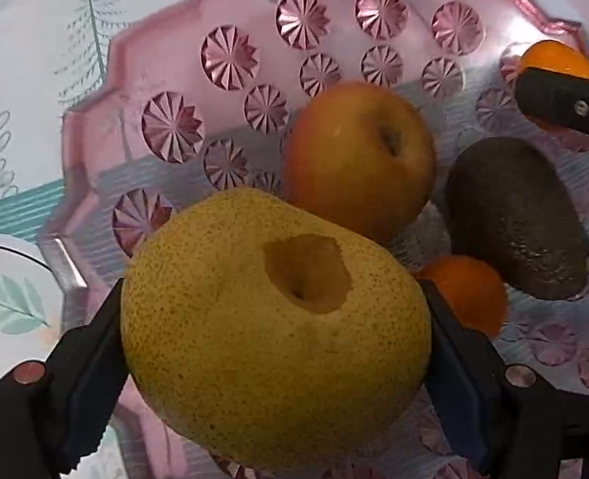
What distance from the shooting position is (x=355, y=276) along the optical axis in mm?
95

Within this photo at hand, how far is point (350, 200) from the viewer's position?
15.3cm

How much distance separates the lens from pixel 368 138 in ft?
0.496

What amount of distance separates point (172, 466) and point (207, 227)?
0.070 metres

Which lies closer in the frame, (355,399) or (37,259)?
(355,399)

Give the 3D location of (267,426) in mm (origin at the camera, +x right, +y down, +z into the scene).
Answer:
(-5, 38, 82)

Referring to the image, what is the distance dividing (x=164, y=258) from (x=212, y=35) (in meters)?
0.119

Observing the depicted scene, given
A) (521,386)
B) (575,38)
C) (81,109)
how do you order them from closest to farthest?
(521,386) → (81,109) → (575,38)

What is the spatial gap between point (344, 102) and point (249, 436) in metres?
0.119

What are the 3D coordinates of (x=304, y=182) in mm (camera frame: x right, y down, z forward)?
(4, -21, 157)

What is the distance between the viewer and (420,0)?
0.194 m

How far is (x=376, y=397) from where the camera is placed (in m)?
0.087

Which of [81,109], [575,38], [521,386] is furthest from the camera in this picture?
[575,38]

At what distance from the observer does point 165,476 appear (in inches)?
4.13

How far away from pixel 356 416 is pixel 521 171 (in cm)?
12.7

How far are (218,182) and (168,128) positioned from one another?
3.1 centimetres

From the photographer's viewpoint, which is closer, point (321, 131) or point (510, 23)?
point (321, 131)

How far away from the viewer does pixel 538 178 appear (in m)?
0.161

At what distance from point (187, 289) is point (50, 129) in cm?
17.5

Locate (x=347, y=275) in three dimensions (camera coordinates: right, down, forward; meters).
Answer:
(0.011, 0.008, 0.095)

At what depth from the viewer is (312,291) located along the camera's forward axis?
0.318ft

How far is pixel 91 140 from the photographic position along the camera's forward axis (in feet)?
0.439

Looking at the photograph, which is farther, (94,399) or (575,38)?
(575,38)
